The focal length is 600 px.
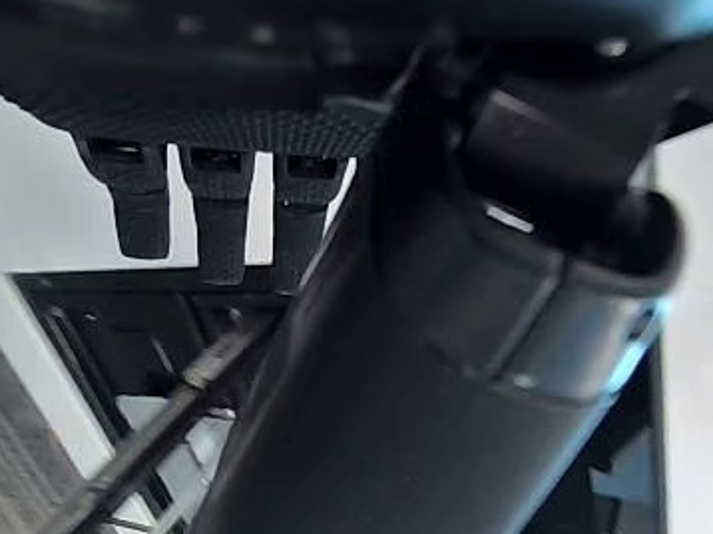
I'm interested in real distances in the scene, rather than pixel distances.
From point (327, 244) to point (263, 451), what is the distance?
2.4cm

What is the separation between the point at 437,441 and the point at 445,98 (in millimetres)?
32

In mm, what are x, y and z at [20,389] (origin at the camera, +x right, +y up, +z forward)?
(-442, -160, 760)

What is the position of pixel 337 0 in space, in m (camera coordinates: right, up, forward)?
(-0.002, 0.022, 0.050)

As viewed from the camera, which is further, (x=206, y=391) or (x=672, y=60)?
(x=206, y=391)

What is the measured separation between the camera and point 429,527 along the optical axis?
61mm

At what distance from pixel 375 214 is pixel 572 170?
0.058ft

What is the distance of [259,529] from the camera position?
66mm

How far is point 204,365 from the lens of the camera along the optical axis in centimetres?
44.9

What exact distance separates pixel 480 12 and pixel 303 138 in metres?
0.03

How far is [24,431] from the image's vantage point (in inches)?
30.00

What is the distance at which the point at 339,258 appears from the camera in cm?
6.1

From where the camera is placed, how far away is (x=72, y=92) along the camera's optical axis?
0.209ft

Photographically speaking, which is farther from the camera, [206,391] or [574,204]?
[206,391]

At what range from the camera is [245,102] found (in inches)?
2.48

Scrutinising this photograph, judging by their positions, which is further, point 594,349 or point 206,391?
point 206,391

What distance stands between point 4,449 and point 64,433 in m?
0.12

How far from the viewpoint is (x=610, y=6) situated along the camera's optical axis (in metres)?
0.05

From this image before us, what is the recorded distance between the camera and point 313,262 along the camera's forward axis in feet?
0.22

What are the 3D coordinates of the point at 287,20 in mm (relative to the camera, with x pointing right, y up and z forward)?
(-6, 21, 52)
